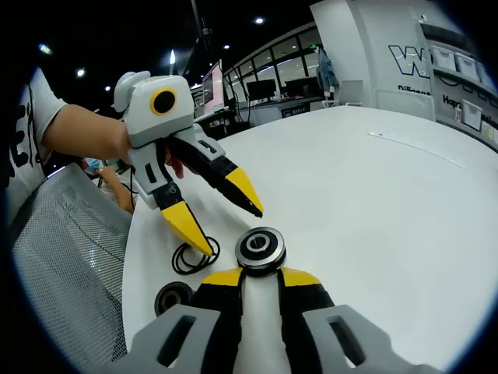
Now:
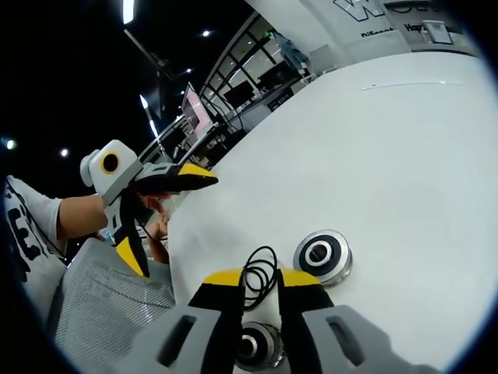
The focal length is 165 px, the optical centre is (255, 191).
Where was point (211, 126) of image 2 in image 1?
[220, 108]
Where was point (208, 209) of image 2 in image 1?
[186, 179]
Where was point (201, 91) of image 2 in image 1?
[228, 71]
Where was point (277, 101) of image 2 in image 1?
[292, 110]
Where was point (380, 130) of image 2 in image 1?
[362, 172]
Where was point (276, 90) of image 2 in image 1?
[296, 100]
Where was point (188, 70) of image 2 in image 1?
[226, 47]
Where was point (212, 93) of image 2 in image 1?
[237, 77]
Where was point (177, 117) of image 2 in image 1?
[195, 84]
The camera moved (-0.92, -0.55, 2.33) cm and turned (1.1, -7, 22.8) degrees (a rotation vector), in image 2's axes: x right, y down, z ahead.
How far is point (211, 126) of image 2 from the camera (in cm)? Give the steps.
Match in image 1: (220, 108)
Lens distortion: too large to triangulate
Estimated depth ~ 64.4 cm
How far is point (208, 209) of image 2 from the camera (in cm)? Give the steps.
Match in image 1: (186, 179)
Lens distortion: too large to triangulate
Estimated depth ~ 33.7 cm
